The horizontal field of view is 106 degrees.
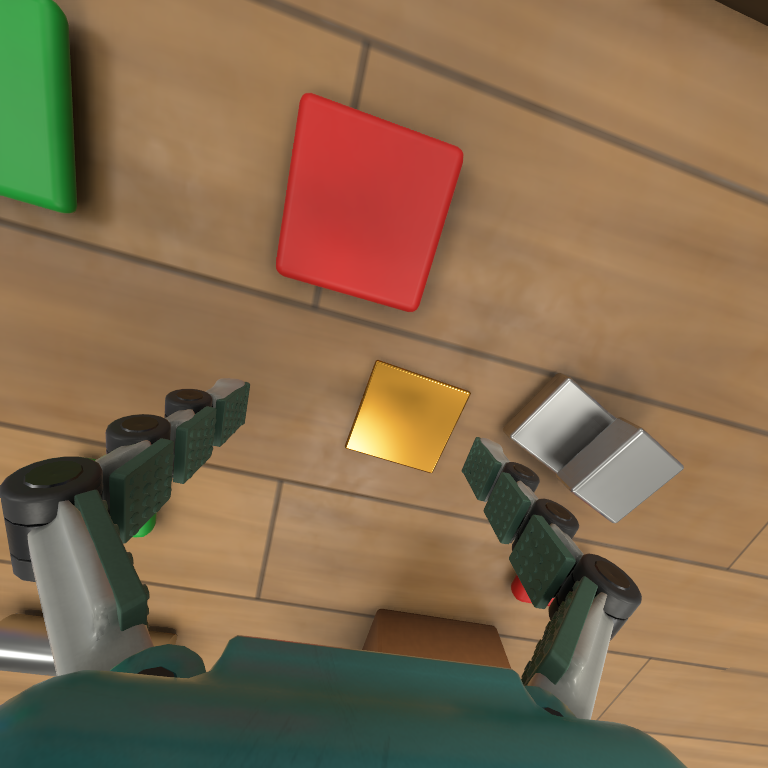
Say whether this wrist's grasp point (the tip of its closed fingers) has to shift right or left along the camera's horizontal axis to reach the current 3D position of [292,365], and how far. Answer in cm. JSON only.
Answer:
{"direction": "left", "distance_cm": 5.4}

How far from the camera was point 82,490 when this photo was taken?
0.062 m

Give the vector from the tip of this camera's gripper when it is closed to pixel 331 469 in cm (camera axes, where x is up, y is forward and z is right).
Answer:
(-4.6, 8.3, -3.2)

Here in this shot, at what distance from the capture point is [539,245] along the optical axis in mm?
183

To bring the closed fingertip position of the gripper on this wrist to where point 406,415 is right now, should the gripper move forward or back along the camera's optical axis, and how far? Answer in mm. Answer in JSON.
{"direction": "forward", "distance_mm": 66}

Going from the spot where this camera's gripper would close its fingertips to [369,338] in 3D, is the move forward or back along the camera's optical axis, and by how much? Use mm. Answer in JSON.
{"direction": "forward", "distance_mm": 51}

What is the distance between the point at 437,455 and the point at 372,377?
0.270 feet

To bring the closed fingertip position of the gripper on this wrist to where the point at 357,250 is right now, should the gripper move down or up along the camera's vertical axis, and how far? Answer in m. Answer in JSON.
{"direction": "up", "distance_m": 0.100}

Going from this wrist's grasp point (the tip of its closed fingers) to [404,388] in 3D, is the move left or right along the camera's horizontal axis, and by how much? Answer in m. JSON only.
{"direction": "right", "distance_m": 0.025}

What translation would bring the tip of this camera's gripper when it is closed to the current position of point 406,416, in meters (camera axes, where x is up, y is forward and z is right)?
(-0.001, 0.066, 0.027)

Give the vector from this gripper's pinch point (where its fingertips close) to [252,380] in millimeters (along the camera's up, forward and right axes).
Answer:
(26, 57, -84)

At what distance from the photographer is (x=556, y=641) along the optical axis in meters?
0.060

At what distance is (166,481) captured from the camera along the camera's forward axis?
3.38 inches

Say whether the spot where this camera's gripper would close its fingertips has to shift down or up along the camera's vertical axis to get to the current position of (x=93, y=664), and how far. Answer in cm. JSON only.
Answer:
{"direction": "down", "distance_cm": 1.9}

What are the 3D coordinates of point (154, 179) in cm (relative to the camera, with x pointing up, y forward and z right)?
(11.7, 16.4, -13.2)

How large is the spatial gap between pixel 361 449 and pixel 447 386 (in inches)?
3.20

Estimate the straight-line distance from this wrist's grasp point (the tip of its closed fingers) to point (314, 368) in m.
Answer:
0.076

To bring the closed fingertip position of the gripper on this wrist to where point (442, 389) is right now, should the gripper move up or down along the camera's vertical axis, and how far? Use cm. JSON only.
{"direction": "up", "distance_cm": 1.9}

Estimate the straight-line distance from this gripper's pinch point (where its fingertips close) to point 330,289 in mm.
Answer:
88

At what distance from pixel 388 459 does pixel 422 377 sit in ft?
0.234
